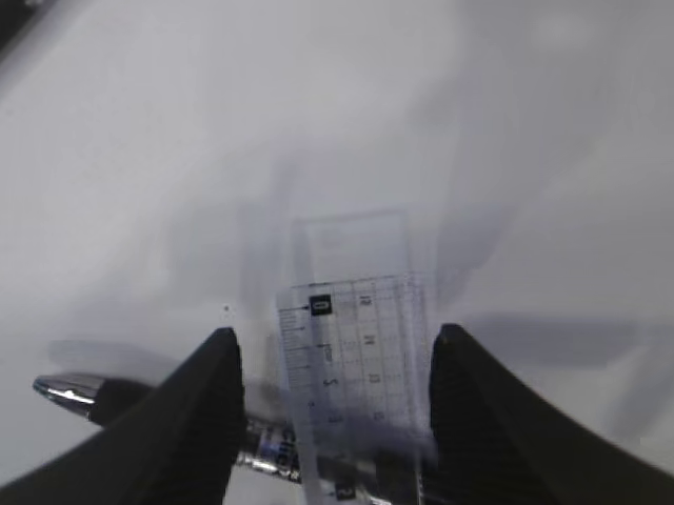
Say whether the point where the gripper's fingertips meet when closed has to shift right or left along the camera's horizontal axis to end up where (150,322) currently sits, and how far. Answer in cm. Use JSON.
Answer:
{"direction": "left", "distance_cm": 4.8}

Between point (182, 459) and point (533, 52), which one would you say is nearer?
point (182, 459)

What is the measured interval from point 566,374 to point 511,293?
28 millimetres

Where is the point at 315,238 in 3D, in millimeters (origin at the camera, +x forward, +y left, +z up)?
(131, 6, -1)

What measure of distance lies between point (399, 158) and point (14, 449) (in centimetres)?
13.1

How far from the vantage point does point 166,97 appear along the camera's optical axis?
0.124 metres

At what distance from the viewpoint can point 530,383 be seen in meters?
0.141

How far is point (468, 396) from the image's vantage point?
0.304ft

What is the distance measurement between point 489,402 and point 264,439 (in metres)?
0.071

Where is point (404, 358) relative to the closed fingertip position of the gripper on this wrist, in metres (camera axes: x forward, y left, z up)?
(0.018, -0.019, -0.008)

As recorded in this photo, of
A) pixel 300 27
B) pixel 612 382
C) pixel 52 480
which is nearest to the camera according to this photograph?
pixel 52 480

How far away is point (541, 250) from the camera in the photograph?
133 millimetres

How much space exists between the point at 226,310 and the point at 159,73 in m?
0.061

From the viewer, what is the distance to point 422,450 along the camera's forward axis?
0.143 meters

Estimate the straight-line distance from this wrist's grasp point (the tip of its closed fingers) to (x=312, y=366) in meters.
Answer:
0.021

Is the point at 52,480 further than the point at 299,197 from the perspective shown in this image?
No

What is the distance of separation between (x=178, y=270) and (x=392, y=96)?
2.72 inches

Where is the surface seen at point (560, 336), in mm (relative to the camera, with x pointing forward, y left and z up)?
(138, -59, -28)

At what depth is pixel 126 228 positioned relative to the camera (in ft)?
0.426

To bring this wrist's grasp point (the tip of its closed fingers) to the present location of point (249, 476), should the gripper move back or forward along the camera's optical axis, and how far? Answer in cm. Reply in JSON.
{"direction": "forward", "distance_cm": 2.4}

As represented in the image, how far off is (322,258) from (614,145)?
0.077m

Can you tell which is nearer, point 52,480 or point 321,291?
point 52,480

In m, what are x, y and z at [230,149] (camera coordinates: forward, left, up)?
(0.126, 0.027, 0.020)

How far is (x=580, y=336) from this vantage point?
13.8cm

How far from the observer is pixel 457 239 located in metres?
0.132

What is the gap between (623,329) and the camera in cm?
13.8

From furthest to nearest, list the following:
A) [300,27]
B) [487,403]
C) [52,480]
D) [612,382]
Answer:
[612,382], [300,27], [487,403], [52,480]
